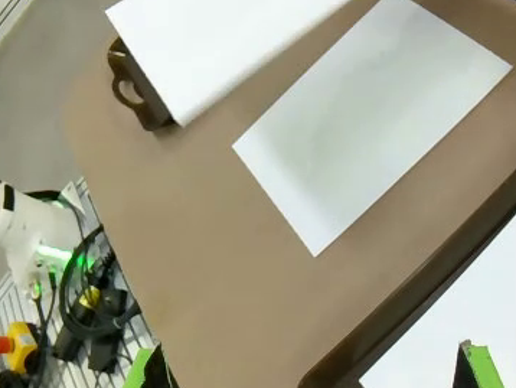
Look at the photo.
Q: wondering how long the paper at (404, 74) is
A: approx. 11.6 inches
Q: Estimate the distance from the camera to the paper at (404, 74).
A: approx. 22.9 inches
